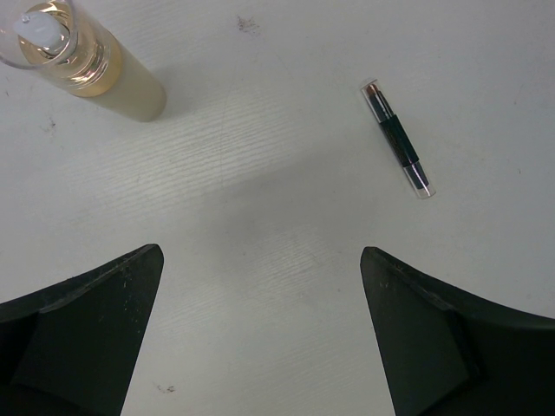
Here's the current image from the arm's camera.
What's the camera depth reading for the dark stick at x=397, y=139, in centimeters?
31.3
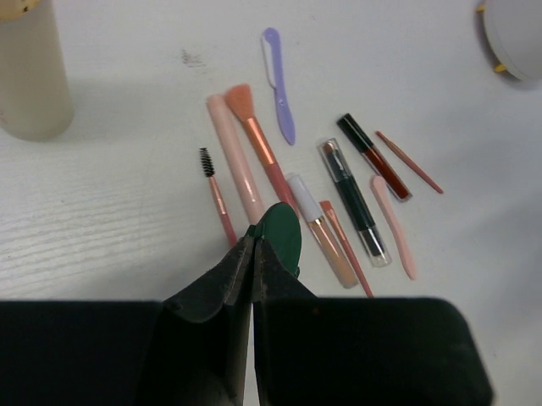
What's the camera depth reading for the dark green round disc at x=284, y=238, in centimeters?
16.3
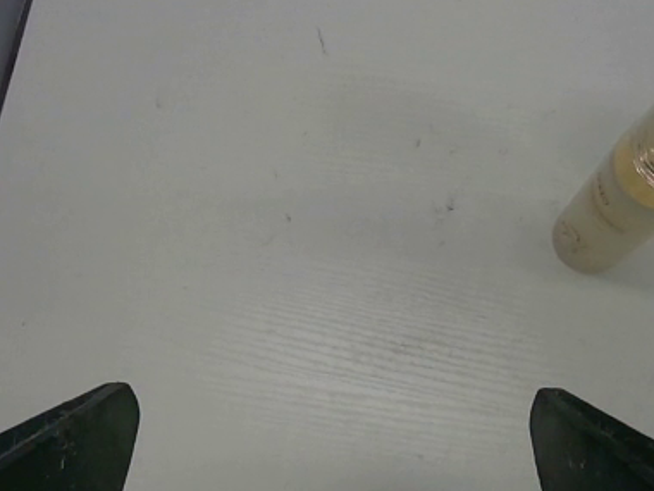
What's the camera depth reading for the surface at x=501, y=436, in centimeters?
35.7
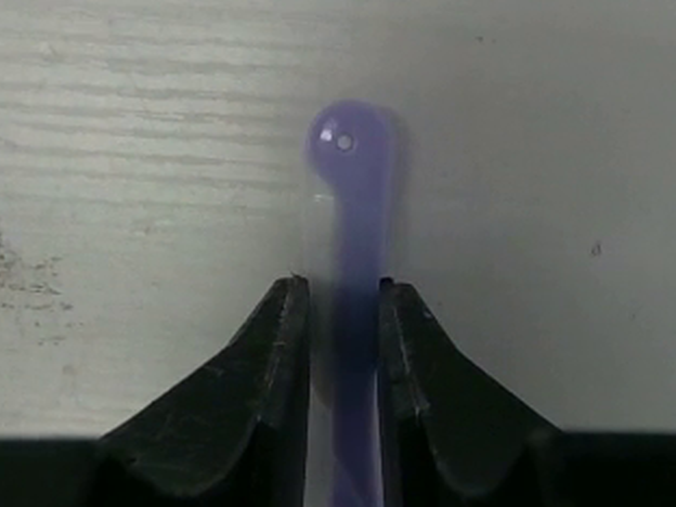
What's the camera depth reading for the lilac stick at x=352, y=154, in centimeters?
15.1
